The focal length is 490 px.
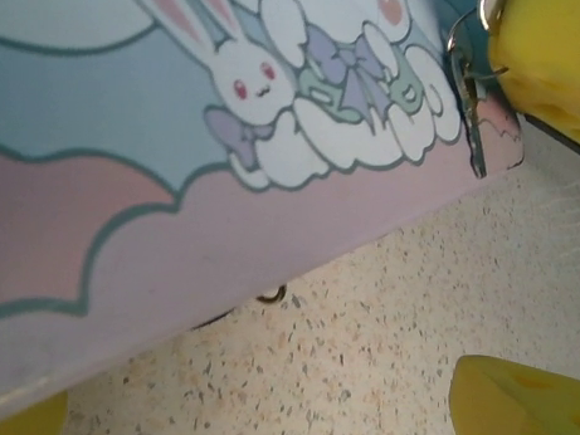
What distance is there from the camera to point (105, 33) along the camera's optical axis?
0.041m

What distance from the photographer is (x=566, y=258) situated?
1.417 ft

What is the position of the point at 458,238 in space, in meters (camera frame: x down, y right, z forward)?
(0.011, 0.092, 0.277)

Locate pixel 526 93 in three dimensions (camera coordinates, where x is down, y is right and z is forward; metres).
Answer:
(-0.028, 0.053, 0.114)

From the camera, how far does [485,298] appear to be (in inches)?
11.18

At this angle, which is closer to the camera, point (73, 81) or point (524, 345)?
point (73, 81)

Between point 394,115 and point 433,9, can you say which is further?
point 433,9

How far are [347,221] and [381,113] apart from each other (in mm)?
24

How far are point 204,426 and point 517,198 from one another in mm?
320

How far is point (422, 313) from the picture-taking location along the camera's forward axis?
22.7 centimetres

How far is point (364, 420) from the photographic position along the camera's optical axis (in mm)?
178

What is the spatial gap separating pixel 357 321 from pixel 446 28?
0.114 metres

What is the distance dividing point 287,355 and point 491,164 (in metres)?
0.085

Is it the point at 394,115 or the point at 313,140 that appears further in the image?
the point at 394,115

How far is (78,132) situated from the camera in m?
0.037

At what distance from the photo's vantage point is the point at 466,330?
257 mm

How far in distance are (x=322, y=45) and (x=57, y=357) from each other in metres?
0.055

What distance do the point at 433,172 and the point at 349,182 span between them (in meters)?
0.028

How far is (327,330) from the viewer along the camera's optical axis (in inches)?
6.90

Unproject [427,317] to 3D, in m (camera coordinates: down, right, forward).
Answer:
(0.045, 0.062, 0.231)

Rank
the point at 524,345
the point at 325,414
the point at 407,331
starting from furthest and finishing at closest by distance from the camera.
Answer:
1. the point at 524,345
2. the point at 407,331
3. the point at 325,414

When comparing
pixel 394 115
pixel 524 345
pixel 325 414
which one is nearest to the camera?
pixel 394 115

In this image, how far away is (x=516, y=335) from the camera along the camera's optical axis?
1.001 ft
